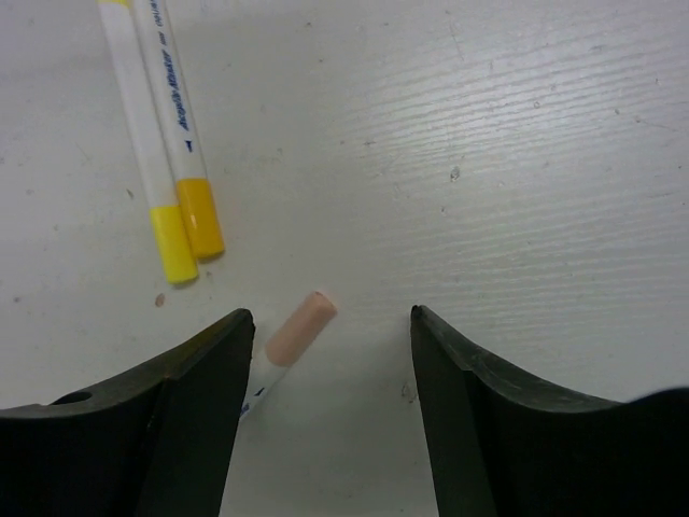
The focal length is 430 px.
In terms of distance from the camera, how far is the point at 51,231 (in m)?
0.180

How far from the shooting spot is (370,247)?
0.160 meters

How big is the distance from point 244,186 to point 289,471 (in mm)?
113

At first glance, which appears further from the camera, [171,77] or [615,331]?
[171,77]

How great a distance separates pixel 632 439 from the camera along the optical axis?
0.039 meters

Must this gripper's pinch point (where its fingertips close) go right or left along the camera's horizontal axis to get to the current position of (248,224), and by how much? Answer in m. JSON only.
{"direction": "left", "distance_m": 0.033}

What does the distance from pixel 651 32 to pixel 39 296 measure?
0.848 feet

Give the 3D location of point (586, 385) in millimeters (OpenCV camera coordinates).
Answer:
(85, 44, 149)

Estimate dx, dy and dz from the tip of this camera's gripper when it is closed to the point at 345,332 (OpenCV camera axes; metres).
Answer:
(0.005, 0.008, 0.013)

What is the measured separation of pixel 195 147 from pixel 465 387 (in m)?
0.138

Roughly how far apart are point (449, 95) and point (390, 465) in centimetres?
14.0

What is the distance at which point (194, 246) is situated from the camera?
164 millimetres

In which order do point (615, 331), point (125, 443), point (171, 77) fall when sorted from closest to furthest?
point (125, 443) → point (615, 331) → point (171, 77)

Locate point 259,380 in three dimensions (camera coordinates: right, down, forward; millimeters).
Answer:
(-34, 47, 167)

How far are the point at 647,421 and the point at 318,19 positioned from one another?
0.169 m

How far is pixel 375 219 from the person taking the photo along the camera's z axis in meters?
0.160

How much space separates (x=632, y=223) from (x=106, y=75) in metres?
0.212

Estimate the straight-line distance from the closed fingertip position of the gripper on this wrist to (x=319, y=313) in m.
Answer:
0.014

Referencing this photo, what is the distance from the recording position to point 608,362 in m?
0.148

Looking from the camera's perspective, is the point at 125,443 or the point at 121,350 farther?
the point at 121,350

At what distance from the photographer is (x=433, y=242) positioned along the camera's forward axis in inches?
6.18

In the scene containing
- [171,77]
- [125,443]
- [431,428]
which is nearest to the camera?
[125,443]

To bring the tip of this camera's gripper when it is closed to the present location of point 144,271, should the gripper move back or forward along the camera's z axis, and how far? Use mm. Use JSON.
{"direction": "forward", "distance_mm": 25}

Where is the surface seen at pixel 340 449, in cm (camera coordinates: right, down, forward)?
(-0.2, 7.2, 16.2)

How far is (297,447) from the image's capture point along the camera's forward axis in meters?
0.165

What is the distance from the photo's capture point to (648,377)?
14.6 centimetres
